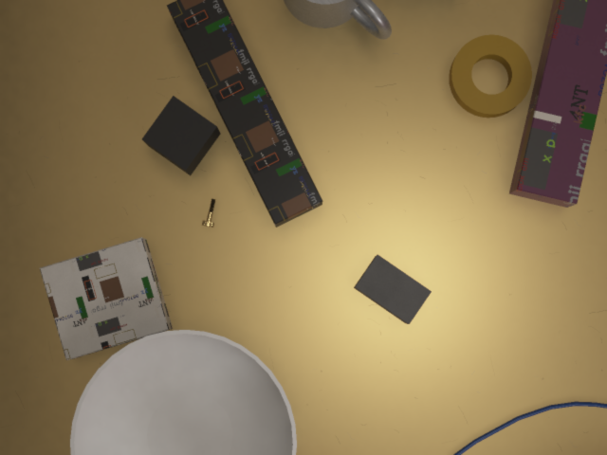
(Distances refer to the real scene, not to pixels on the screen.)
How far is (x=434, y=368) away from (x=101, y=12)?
1.283 ft

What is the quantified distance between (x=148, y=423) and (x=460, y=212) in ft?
0.978

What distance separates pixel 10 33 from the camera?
3.344ft

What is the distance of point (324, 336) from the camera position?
3.295 ft

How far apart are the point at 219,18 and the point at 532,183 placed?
27.3cm

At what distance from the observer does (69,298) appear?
97.6 centimetres

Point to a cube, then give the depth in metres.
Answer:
[181, 136], 0.972 metres

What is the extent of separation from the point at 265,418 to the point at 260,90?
0.254 metres

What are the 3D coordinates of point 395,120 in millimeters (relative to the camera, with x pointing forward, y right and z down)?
(1015, 73, -86)

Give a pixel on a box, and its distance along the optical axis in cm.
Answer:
(246, 108), 97.6 cm

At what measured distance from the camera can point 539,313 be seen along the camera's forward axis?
1006mm

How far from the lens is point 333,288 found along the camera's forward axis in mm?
1007

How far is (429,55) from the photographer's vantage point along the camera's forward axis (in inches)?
40.09

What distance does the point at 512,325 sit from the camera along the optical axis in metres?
1.005

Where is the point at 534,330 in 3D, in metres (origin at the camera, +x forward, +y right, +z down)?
(1.005, 0.183, 0.082)

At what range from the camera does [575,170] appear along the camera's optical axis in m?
0.974
